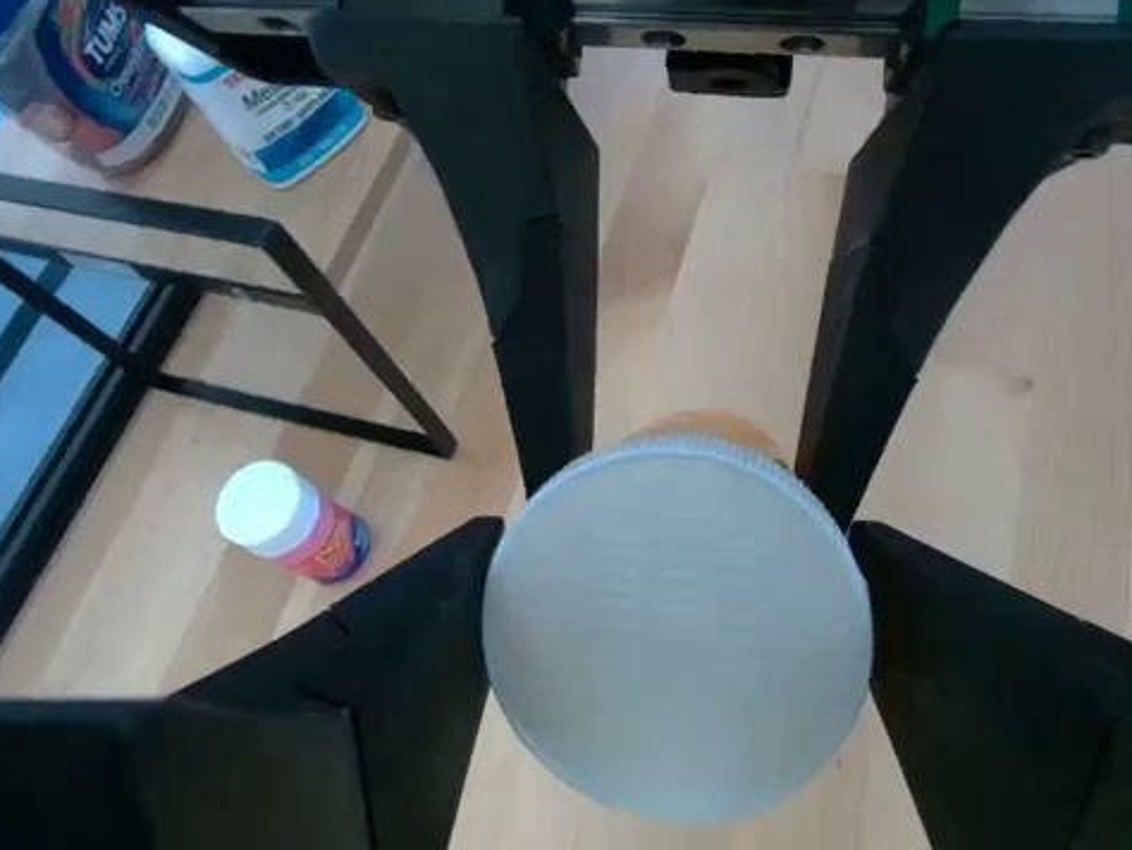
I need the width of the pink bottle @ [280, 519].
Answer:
It measures about 35mm.
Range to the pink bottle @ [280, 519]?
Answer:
Its depth is about 322mm.
